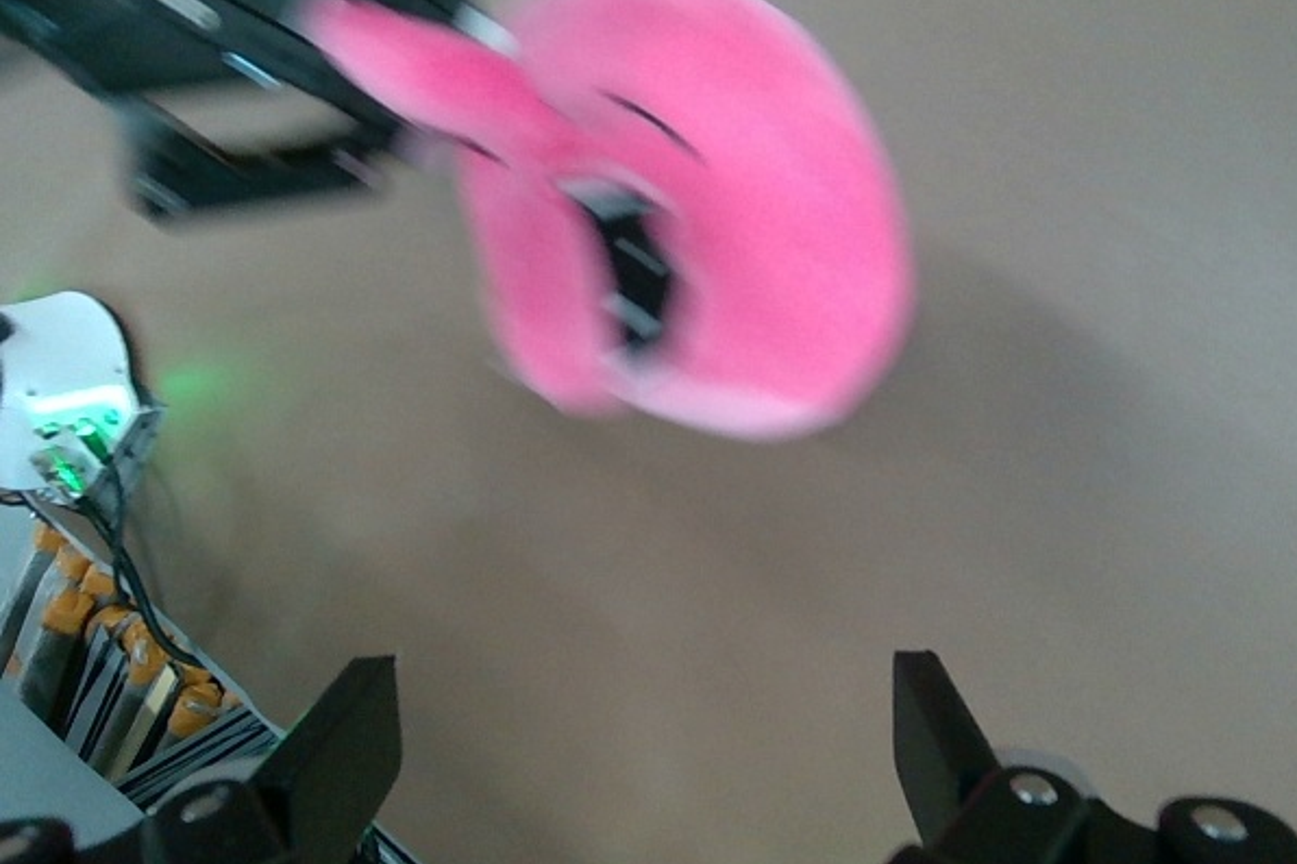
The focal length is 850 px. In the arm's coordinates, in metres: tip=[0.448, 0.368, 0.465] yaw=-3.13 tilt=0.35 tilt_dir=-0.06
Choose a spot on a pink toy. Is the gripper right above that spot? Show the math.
Pink toy: at (680, 194)
Going straight down, the gripper lands at: (902, 385)
Offset right in the image: about -0.015 m
Offset up in the image: about 0.097 m
Image right, in the arm's axes = (cos(yaw), sin(yaw)) = (cos(-3.13), sin(-3.13)) = (-1.000, -0.012)
Image up, in the arm's axes = (-sin(yaw), cos(yaw)) = (0.012, -1.000)
Move = offset right * image right + offset up * image up = -0.015 * (-1.000, -0.012) + 0.097 * (0.012, -1.000) = (0.016, -0.097) m
New position = tip + move = (0.448, 0.368) + (0.016, -0.097) = (0.464, 0.271) m
Distance to move = sqrt(0.016^2 + (-0.097)^2) = 0.098 m
Lined up (within 0.02 m)? 0.098 >= 0.02, so no
